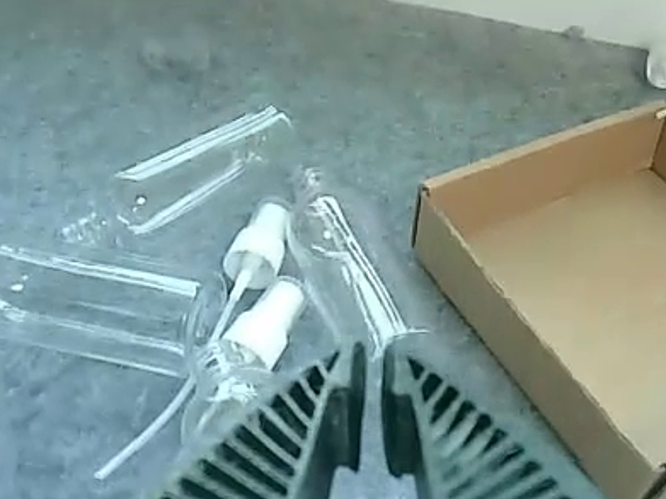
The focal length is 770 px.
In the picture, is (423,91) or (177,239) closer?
(177,239)

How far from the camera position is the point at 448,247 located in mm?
319

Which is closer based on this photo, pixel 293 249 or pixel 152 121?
pixel 293 249

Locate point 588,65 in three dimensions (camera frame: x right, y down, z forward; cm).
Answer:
(16.0, -11.6, 46.5)

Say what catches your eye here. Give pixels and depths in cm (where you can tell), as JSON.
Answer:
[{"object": "bottles", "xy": [348, 259]}, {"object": "box", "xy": [631, 285], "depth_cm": 34.5}]

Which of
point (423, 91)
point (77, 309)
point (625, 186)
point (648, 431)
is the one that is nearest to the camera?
point (648, 431)

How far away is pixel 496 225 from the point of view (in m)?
0.366

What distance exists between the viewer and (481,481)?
0.092 m

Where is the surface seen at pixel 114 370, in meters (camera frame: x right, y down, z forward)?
(-0.085, 0.047, 0.319)

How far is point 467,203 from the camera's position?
0.343m

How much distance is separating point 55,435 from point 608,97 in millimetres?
341

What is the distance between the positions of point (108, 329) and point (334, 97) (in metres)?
0.186

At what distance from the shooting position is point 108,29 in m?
0.484

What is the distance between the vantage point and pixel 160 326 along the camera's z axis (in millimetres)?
333

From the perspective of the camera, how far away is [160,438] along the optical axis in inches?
11.75

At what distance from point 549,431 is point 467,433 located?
0.210m

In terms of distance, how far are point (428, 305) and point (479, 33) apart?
0.752ft

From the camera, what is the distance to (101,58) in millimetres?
464
